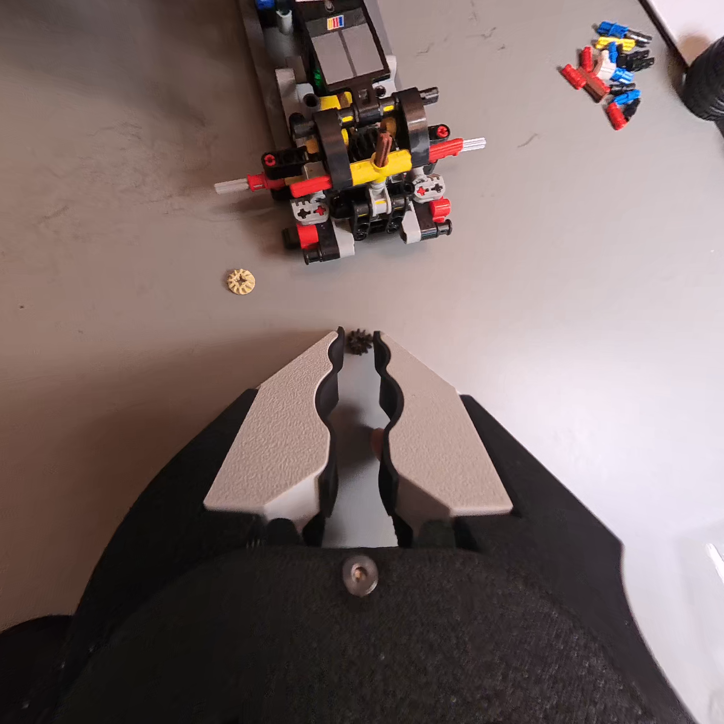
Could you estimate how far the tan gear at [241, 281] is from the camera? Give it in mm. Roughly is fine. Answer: 153 millimetres or so.
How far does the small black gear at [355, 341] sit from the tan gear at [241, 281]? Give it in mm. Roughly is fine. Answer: About 65 millimetres, straight-line.
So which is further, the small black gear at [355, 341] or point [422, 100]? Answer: The small black gear at [355, 341], I'd say.
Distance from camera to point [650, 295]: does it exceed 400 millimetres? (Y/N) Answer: N
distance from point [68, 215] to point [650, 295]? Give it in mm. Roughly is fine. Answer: They're about 313 millimetres apart.
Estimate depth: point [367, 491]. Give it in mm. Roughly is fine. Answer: 151 millimetres or so.
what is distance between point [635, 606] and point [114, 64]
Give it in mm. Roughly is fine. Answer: It comes to 389 millimetres.
